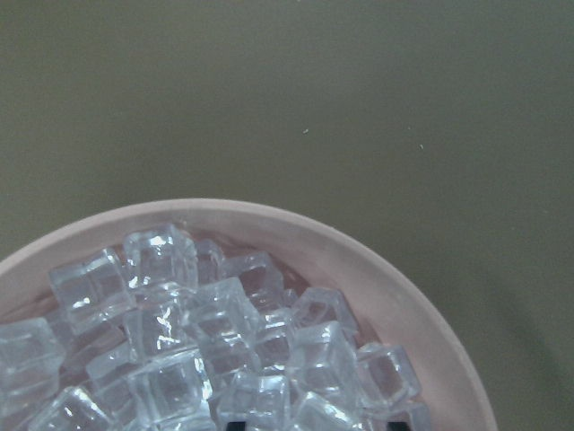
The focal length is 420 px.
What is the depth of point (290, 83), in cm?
24.5
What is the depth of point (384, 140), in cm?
24.7
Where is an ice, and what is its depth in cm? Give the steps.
Location: (32, 354)
Edges: (32, 319), (32, 402)
Span in pixels = 402 - 319 = 83 px
Physical span ≈ 3.0 cm
Depth = focal length * physical span / span in pixels = 420 * 3.0 / 83 = 15.2 cm
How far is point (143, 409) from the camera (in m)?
0.162
